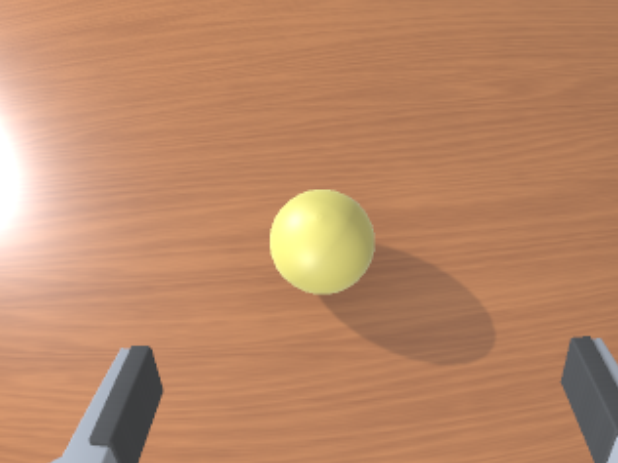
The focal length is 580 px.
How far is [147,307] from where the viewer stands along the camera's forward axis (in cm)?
25.3

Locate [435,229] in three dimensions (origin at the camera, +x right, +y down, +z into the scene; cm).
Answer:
(5.7, -0.1, 26.0)

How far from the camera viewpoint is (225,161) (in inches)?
11.21

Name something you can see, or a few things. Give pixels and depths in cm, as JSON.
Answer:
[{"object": "ball", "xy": [321, 241], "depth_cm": 21.6}]

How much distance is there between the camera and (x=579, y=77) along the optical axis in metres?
0.29

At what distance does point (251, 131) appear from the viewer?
0.29m

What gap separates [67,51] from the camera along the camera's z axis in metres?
0.33

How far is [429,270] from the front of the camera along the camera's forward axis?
25.1 centimetres

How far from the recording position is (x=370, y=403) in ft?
0.74

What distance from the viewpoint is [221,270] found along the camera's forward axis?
25.8cm
